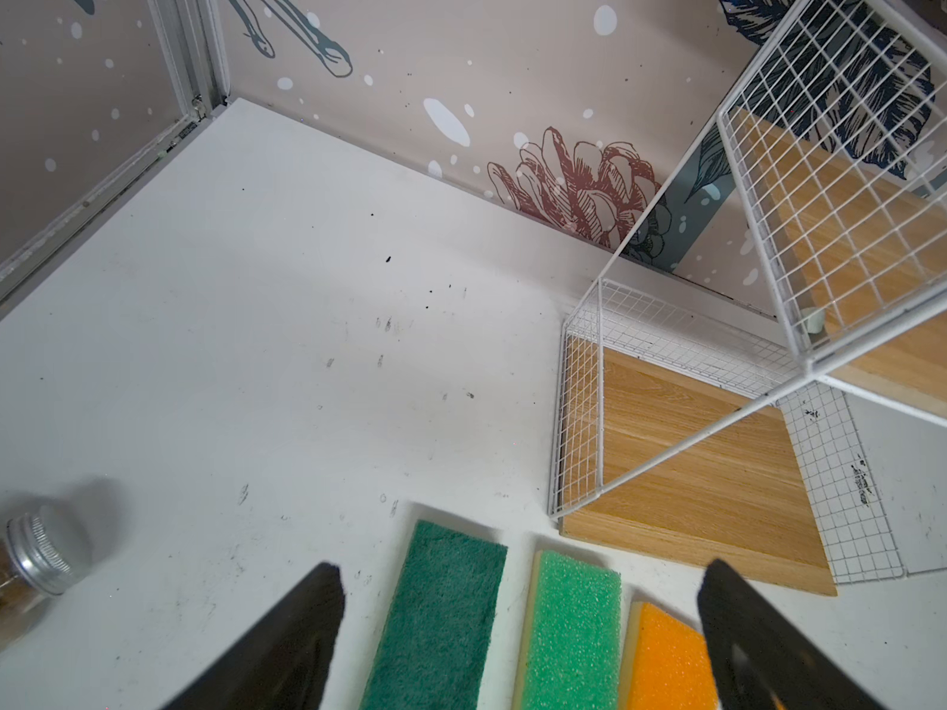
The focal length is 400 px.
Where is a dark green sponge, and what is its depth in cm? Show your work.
Position in the image: (439, 622)
Edge pixels: (387, 616), (487, 646)
Size in pixels = √((487 − 387)² + (646 − 616)²) = 104 px
Real size ≈ 6.7 cm
Distance from the camera = focal length × real size ÷ size in pixels = 400 × 6.7 ÷ 104 = 25.8 cm
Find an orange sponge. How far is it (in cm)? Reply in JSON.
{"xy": [665, 666], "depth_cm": 29.6}
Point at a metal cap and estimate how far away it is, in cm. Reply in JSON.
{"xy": [50, 549], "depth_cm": 19.6}
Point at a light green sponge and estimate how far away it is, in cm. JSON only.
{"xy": [570, 639], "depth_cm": 28.0}
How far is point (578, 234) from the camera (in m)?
0.58
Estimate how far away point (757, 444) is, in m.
0.45
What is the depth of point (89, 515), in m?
0.24
